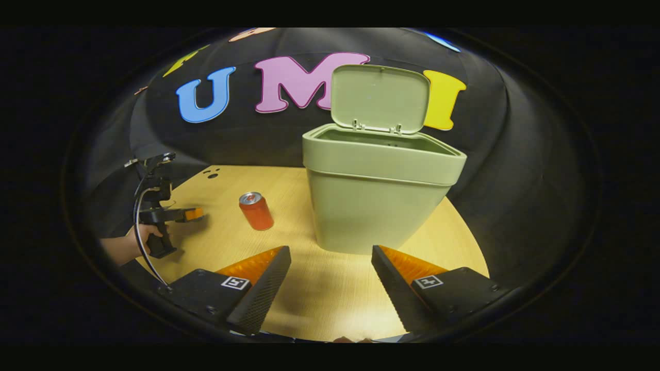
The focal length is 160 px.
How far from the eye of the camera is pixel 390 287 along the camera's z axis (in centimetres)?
8.9

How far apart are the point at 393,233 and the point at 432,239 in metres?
0.216

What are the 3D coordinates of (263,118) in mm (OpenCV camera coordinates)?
(-252, -340, 467)

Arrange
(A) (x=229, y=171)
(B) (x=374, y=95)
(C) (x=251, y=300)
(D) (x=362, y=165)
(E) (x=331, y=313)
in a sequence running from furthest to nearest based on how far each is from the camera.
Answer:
1. (A) (x=229, y=171)
2. (B) (x=374, y=95)
3. (E) (x=331, y=313)
4. (D) (x=362, y=165)
5. (C) (x=251, y=300)

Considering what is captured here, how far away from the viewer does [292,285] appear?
9.47 inches

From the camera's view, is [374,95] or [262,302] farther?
[374,95]

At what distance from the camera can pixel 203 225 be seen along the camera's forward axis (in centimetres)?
34.1

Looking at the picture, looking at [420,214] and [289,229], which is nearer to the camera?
[420,214]

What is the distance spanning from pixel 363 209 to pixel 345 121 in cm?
21.8

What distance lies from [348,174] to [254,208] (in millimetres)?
231

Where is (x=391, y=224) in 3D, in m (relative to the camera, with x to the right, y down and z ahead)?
(0.092, 0.046, 0.221)

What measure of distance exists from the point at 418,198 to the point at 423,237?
25.3 cm

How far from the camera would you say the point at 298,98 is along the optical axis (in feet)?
1.305

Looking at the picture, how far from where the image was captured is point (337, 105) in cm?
26.3

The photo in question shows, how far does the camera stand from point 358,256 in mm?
307

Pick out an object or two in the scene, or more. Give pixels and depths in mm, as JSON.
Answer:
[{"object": "green bin", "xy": [379, 200], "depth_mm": 189}, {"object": "pop can", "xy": [256, 211], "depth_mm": 307}]

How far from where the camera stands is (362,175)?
0.166 meters

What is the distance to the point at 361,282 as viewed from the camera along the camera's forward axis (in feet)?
0.831
